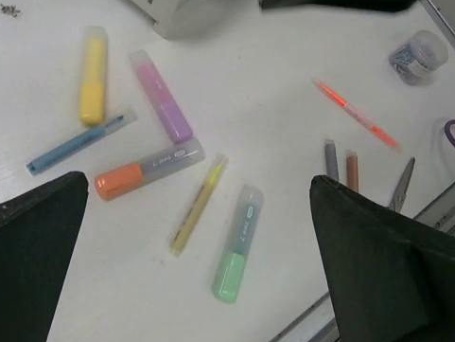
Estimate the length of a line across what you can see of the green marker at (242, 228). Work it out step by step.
Real size ≈ 12.0 cm
Edges: (222, 300), (254, 188)
Apparent size = √((254 - 222)² + (300 - 188)²) = 116 px
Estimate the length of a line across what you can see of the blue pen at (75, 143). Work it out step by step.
Real size ≈ 12.0 cm
Edges: (28, 170), (134, 112)
Apparent size = √((134 - 28)² + (170 - 112)²) = 121 px
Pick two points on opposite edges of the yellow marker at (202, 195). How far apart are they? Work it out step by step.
Real size ≈ 12.0 cm
Edges: (173, 254), (223, 156)
Apparent size = √((223 - 173)² + (254 - 156)²) = 110 px
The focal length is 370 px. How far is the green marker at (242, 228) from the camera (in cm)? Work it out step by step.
Distance from the camera = focal length × real size / apparent size = 370 × 12.0 / 116 = 38.3 cm
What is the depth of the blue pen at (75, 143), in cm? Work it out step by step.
Distance from the camera = focal length × real size / apparent size = 370 × 12.0 / 121 = 36.7 cm
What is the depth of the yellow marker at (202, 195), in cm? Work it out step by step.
Distance from the camera = focal length × real size / apparent size = 370 × 12.0 / 110 = 40.4 cm
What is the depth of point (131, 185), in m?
0.36
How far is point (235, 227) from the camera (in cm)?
38.7
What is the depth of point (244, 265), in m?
0.37
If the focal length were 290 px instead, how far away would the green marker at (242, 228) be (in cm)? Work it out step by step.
Distance from the camera = focal length × real size / apparent size = 290 × 12.0 / 116 = 30.0 cm
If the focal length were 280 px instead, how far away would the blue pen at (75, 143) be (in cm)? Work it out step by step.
Distance from the camera = focal length × real size / apparent size = 280 × 12.0 / 121 = 27.8 cm
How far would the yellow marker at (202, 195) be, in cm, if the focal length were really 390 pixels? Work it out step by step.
Distance from the camera = focal length × real size / apparent size = 390 × 12.0 / 110 = 42.5 cm
